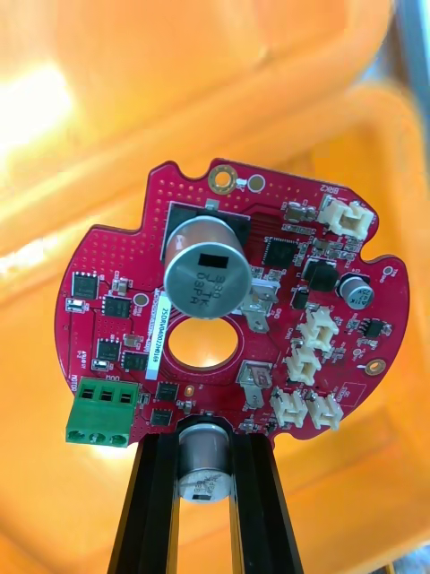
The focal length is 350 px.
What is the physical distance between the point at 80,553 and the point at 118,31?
36.6 centimetres

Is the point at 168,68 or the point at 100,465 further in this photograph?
the point at 100,465

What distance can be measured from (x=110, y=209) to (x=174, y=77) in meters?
0.089

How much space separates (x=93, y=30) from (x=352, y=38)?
11.3cm

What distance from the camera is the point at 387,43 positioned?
182 millimetres

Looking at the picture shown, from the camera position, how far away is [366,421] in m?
0.286

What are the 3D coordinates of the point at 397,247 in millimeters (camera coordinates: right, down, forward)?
(86, -14, 157)

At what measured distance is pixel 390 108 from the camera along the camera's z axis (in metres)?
0.131

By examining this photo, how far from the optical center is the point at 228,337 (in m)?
0.232

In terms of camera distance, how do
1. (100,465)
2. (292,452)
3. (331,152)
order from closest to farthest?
1. (331,152)
2. (100,465)
3. (292,452)

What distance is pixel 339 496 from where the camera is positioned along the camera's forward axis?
0.290 meters

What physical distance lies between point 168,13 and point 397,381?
27.6cm

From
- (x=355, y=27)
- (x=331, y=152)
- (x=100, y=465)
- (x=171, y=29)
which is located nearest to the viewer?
(x=355, y=27)

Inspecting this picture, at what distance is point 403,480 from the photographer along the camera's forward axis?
281 mm

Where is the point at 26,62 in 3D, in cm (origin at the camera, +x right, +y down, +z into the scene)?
(-8.2, -9.9, 15.9)

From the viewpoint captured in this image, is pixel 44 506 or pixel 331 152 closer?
pixel 331 152

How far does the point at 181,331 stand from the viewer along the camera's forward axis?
0.224 meters

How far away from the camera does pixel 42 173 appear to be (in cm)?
17.7

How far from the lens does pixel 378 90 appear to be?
0.128m

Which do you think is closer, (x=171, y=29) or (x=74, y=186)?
(x=74, y=186)

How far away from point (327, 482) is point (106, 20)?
357 mm

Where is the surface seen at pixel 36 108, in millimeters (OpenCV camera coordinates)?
(-81, -81, 166)

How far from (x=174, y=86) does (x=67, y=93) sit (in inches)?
2.01
